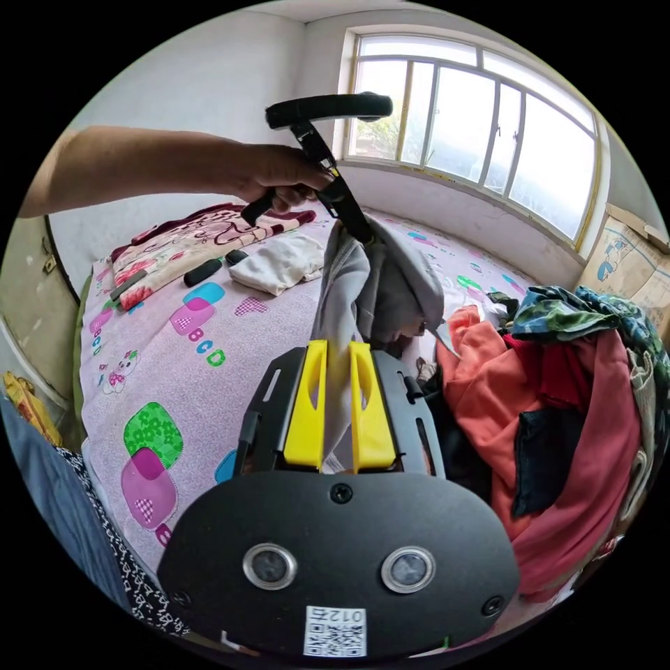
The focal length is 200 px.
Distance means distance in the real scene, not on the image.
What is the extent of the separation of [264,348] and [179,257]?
28.00 inches

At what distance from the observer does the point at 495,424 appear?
0.26m

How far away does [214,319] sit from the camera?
480 mm

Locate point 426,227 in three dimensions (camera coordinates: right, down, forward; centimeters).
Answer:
(83.0, -104.6, 151.4)

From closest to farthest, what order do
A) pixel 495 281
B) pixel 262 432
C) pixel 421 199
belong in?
pixel 262 432 < pixel 495 281 < pixel 421 199

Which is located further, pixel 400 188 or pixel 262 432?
pixel 400 188

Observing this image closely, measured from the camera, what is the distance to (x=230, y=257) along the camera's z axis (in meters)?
0.69

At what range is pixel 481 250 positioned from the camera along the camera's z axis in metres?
1.33

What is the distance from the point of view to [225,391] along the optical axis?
13.86 inches

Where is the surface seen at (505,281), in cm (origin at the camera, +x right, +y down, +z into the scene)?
(111.9, -39.0, 96.4)

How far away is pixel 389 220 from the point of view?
145.7 centimetres

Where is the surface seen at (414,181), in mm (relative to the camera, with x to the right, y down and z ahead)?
(715, -1452, 1352)

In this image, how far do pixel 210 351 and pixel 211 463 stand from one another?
0.25 meters

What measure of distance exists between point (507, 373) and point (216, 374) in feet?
1.96

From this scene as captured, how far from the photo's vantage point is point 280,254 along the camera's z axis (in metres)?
0.64

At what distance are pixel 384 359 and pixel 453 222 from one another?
6.493 ft

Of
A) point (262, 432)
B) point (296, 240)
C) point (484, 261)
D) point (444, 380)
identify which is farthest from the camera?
point (484, 261)

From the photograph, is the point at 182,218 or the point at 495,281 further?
the point at 182,218

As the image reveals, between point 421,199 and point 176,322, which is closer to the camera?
point 176,322

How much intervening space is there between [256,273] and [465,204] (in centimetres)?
181.0

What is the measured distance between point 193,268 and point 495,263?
1.98 m

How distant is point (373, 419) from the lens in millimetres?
72

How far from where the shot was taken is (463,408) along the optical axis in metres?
0.30
